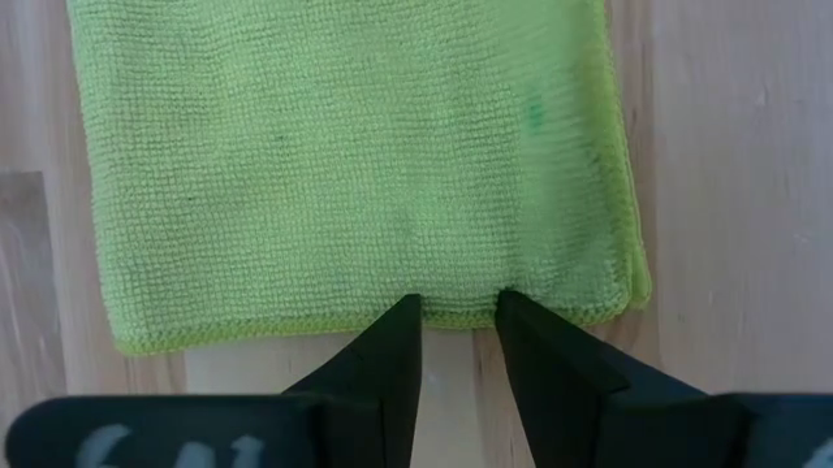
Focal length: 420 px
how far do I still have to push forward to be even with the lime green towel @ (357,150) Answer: 1.1 cm more.
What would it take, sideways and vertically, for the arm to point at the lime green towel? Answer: 2.6 cm to the left and 4.0 cm up should do it.
